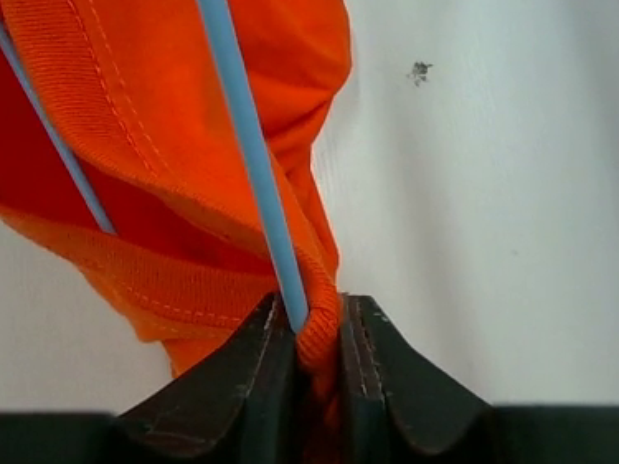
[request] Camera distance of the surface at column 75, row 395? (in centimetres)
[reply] 35.1 cm.
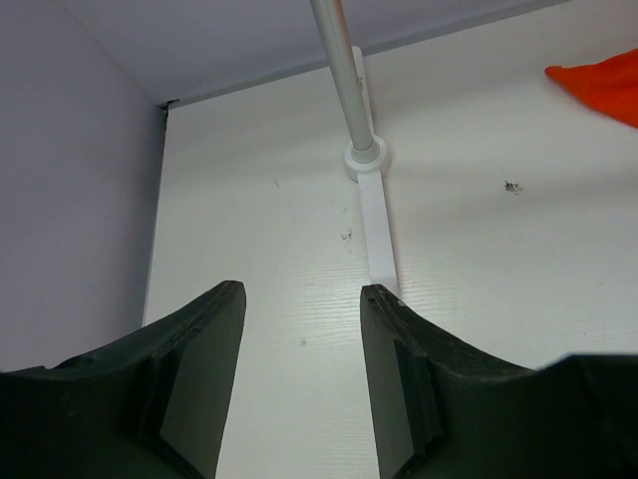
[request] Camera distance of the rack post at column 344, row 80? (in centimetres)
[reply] 36.7 cm.
